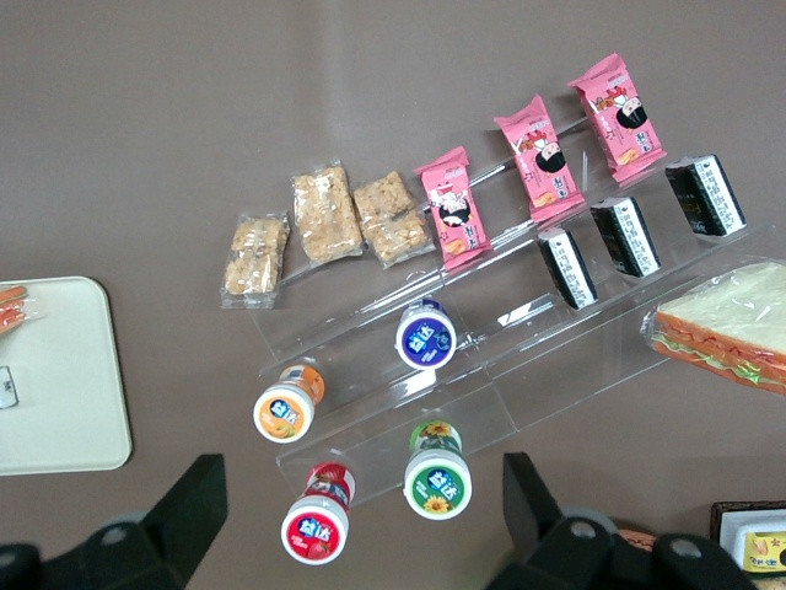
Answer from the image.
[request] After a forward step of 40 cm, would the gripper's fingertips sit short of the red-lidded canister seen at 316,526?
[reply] no
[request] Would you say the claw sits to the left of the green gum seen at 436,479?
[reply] yes
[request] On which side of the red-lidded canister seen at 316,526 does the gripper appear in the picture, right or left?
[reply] right
